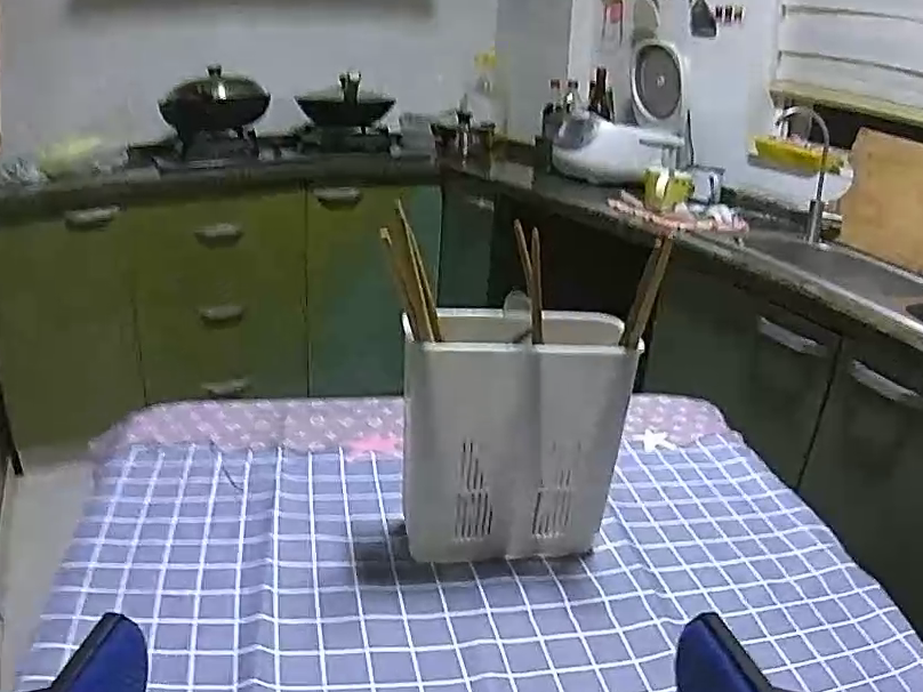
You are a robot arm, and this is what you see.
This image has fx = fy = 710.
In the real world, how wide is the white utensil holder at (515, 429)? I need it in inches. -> Roughly 5.5 inches.
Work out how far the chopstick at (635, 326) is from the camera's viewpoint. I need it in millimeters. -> It's about 402 millimeters away.
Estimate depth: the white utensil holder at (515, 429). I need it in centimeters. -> 42.7 centimeters.
